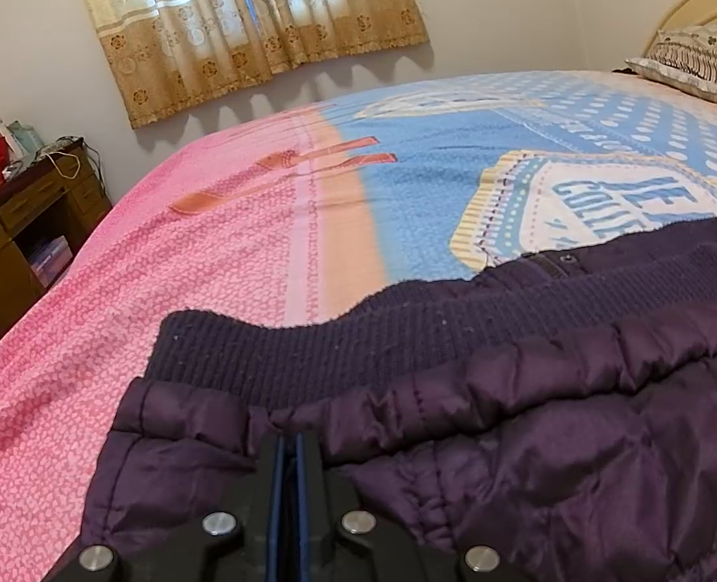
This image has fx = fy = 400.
Which object has the greater depth, the surface at (233, 132) or the surface at (65, 168)?
the surface at (65, 168)
Of the surface at (131, 325) and the surface at (56, 150), which sits deeper in the scene?
the surface at (56, 150)
Is the surface at (372, 428) more in the foreground than the surface at (160, 361)? Write 1 for yes and 0 for no.
1
How far off is the surface at (56, 150) from the surface at (372, 428), in centimetres? Roughly is fine.
approximately 208 centimetres
Could you estimate how far the surface at (486, 327) is from the camera, in centimetres? Roughly is fine.
approximately 14 centimetres
What is the distance between the surface at (131, 325) and the surface at (233, 132), measured point to point, in centimetres? Roughly is fine.
approximately 83 centimetres
